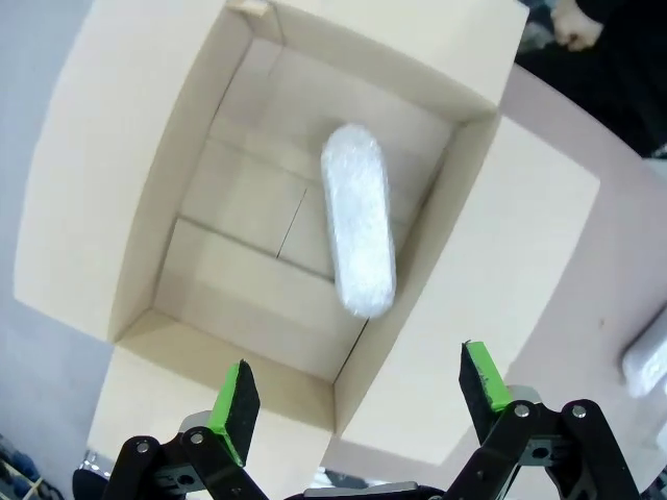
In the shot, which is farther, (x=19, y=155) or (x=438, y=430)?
(x=19, y=155)

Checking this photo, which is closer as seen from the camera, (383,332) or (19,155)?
(383,332)

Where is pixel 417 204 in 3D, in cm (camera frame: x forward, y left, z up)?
(40.1, -9.1, 5.3)

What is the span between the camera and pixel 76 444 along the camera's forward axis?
57.62 inches

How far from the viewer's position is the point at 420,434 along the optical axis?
13.74 inches

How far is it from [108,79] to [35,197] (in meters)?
0.134

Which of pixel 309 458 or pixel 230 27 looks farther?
pixel 309 458

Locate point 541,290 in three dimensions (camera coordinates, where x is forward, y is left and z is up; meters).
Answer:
(0.310, -0.191, -0.033)

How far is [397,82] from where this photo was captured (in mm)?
337

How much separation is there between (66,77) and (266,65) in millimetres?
208

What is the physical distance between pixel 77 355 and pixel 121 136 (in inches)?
59.13

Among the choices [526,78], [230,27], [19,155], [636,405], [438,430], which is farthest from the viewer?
[19,155]

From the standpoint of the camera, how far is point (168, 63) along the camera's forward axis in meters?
0.266

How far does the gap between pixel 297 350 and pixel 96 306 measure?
234 millimetres

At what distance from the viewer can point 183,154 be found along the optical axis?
345mm

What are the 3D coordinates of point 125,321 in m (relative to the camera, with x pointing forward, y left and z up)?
(0.361, 0.224, -0.073)

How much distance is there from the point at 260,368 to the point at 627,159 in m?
0.553

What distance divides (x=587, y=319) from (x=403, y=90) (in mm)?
397

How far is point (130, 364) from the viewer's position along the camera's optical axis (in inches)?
13.38

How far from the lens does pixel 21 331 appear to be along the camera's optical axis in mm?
1308

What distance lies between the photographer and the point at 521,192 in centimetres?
29.3

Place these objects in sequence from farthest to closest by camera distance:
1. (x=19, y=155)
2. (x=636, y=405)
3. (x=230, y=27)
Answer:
(x=19, y=155), (x=636, y=405), (x=230, y=27)

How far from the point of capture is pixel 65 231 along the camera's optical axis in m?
0.293
